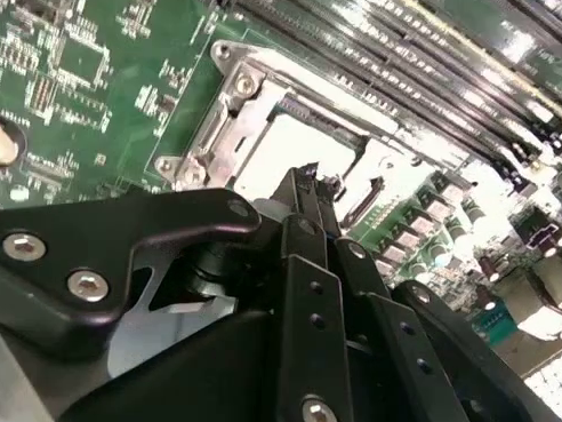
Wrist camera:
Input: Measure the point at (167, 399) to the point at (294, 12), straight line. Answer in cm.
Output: Best guess: 13.8 cm.
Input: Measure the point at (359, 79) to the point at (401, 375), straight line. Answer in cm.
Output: Best guess: 12.5 cm.
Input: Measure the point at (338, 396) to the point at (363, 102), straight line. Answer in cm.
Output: Best guess: 13.6 cm.
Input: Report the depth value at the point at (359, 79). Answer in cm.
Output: 17.7 cm, roughly.
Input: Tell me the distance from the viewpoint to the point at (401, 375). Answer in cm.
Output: It's about 8.1 cm away.
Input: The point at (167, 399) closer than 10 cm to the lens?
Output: Yes.
